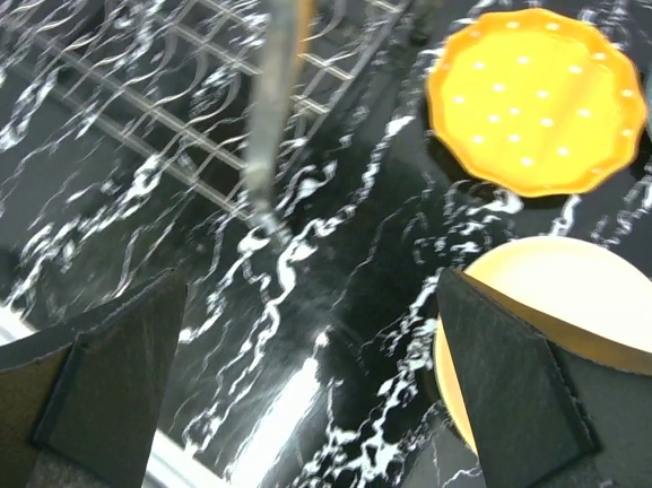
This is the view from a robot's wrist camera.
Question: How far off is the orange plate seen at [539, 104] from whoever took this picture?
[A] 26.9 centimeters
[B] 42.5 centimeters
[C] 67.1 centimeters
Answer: [B]

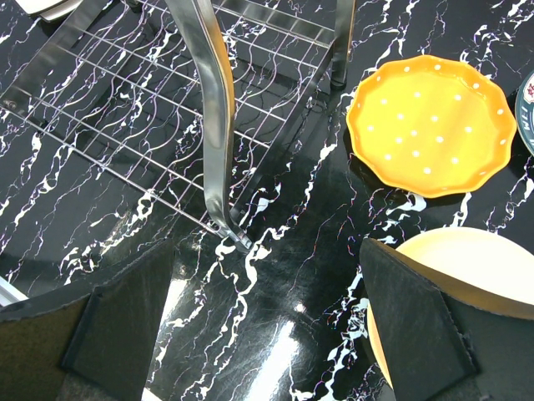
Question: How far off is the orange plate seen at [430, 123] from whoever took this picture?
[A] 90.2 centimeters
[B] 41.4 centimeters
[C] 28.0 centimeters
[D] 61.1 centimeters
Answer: [B]

